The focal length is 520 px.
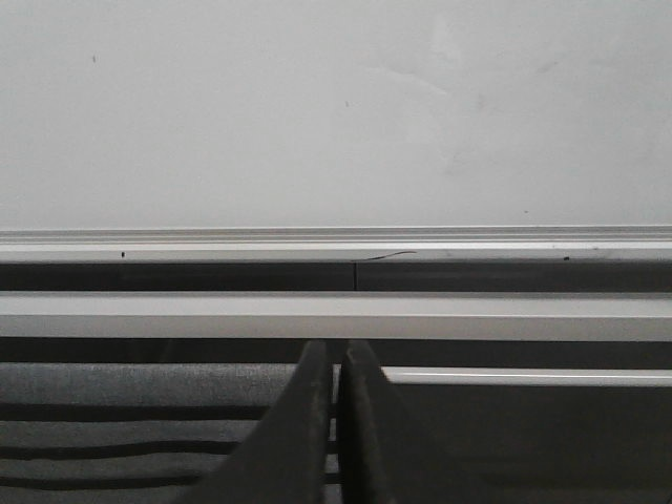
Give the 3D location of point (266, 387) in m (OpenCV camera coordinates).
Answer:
(-0.045, 0.099, 0.329)

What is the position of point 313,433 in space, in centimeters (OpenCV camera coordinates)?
(-0.3, 2.9, 7.6)

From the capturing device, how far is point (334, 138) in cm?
22.9

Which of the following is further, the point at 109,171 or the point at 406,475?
the point at 109,171

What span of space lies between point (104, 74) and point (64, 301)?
5.69 inches

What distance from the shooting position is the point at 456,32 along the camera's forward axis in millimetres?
201

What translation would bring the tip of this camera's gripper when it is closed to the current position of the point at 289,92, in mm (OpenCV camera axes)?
(-20, -91, 102)

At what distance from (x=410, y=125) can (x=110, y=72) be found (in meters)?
0.13

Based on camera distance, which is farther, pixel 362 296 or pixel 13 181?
pixel 362 296

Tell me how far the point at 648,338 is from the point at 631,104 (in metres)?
0.14

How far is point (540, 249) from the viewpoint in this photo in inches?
10.00

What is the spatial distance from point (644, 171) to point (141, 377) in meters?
0.30

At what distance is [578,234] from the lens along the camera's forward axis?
0.25 meters

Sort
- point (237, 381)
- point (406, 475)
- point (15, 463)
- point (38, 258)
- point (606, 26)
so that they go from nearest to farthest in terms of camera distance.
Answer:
1. point (406, 475)
2. point (606, 26)
3. point (38, 258)
4. point (237, 381)
5. point (15, 463)

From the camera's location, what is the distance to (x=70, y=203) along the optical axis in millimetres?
255

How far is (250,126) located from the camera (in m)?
0.23

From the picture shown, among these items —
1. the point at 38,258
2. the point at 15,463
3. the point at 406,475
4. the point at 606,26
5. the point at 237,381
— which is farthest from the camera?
the point at 15,463

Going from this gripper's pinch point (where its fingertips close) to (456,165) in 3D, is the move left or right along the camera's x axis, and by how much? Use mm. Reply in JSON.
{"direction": "right", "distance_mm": 54}

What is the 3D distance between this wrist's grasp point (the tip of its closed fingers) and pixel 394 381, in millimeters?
222

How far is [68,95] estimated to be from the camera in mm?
223

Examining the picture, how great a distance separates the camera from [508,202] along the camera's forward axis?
243 mm

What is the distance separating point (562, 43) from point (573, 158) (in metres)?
0.05

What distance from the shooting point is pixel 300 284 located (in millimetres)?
287

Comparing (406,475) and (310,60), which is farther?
(310,60)

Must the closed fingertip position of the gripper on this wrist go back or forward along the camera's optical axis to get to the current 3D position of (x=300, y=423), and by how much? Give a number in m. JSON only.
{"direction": "back", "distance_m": 0.038}

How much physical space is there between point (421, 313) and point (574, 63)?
144 mm

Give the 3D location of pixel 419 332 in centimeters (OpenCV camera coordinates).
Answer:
(4.7, 5.7, 29.3)
